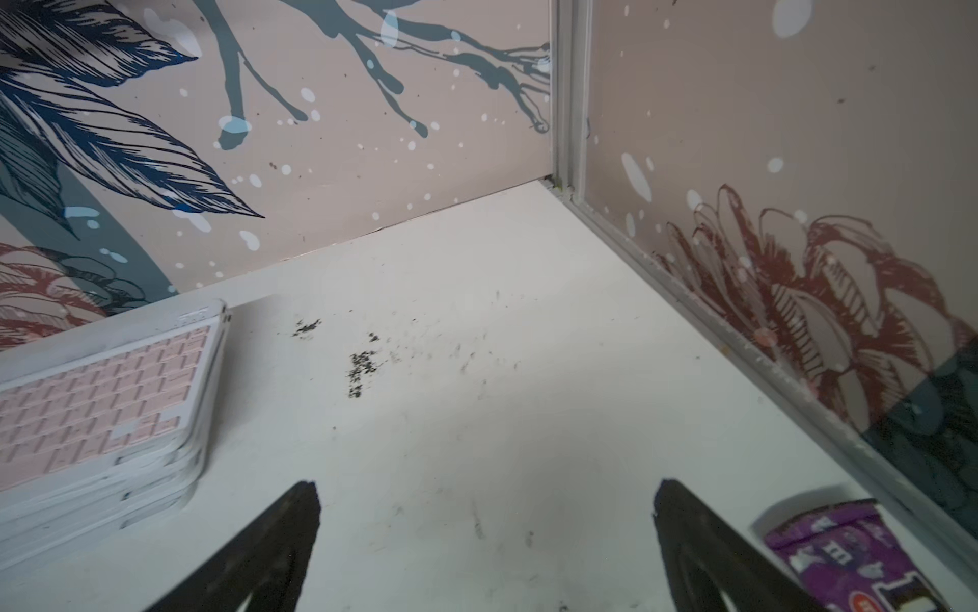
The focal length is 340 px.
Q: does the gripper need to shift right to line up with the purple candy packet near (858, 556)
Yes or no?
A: yes
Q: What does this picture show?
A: A white surface with dark smudges holds a stack of white keyboards with pink keys and a purple packet, with botanical-patterned panels behind and two dark gripper fingers at the bottom edge.
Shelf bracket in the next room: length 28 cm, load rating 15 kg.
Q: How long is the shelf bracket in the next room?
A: The shelf bracket is 28 cm long.
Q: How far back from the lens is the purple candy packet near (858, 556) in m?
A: 0.174 meters
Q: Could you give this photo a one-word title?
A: Tabletop
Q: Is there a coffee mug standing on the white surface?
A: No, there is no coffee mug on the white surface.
